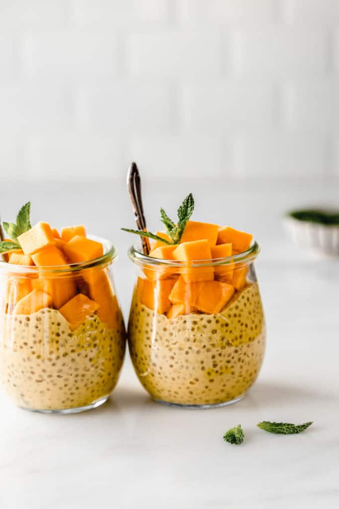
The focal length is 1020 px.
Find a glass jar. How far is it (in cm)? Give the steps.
Location: (196, 329)
Endpoints: (193, 261), (199, 406)
Size in pixels = √((199 - 193)² + (406 - 261)²) = 145 px
True size ≈ 7.7 cm
Depth = focal length · true size / size in pixels = 1020 · 7.7 / 145 = 54.2 cm
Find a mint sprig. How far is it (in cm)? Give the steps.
Location: (170, 224)
Endpoints: (140, 236), (194, 208)
Size in pixels = √((194 - 140)² + (236 - 208)²) = 61 px
True size ≈ 3.2 cm
Depth = focal length · true size / size in pixels = 1020 · 3.2 / 61 = 53.5 cm
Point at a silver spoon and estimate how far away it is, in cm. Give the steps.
Location: (137, 203)
Endpoints: (132, 162), (147, 255)
Size in pixels = √((147 - 132)² + (255 - 162)²) = 94 px
True size ≈ 5.1 cm
Depth = focal length · true size / size in pixels = 1020 · 5.1 / 94 = 55.3 cm
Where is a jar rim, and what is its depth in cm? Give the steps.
Location: (194, 263)
Endpoints: (129, 257), (258, 253)
Size in pixels = √((258 - 129)² + (257 - 253)²) = 129 px
True size ≈ 6.8 cm
Depth = focal length · true size / size in pixels = 1020 · 6.8 / 129 = 53.8 cm
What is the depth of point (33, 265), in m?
0.54
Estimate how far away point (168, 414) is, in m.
0.56
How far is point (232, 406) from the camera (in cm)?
56.8
